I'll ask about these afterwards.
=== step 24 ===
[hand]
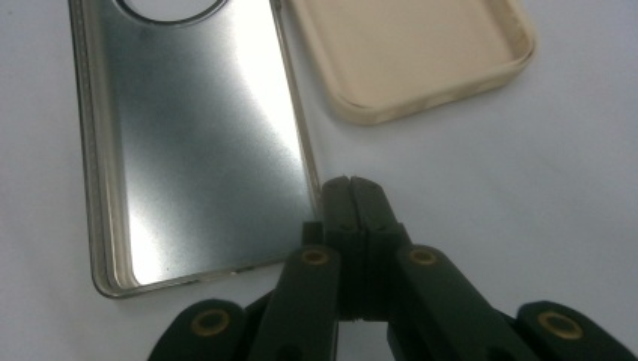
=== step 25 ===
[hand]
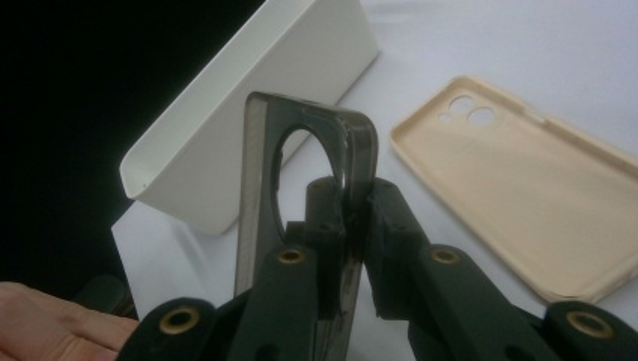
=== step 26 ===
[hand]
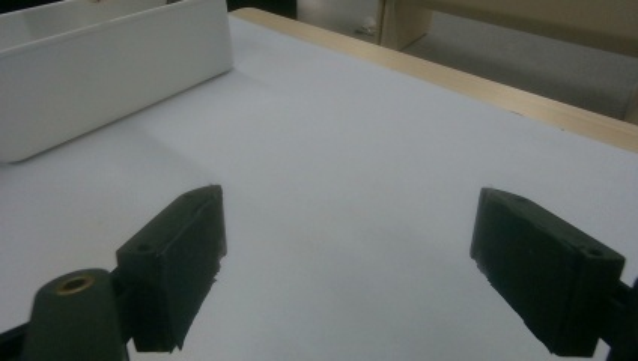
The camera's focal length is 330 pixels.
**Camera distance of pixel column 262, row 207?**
around 26.0 centimetres

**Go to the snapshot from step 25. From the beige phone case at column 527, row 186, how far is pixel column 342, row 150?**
around 15.5 centimetres

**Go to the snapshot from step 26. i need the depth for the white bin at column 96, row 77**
around 30.4 centimetres

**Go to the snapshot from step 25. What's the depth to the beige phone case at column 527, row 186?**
around 19.1 centimetres

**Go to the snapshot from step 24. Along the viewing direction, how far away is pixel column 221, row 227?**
around 11.7 centimetres

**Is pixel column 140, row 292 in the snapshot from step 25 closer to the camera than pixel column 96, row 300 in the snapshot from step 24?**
no

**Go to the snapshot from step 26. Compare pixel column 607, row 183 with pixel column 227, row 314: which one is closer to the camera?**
pixel column 227, row 314

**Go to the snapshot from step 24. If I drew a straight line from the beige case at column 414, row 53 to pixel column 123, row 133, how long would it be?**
around 11.8 centimetres

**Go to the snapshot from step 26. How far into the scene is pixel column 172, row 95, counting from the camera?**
around 37.2 centimetres

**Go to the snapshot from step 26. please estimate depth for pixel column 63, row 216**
around 25.4 centimetres

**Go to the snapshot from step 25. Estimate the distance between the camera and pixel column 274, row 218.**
around 14.6 centimetres

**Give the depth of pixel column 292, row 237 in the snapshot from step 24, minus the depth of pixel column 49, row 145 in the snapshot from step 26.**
-19.2 centimetres

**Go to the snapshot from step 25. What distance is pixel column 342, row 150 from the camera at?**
around 9.0 centimetres

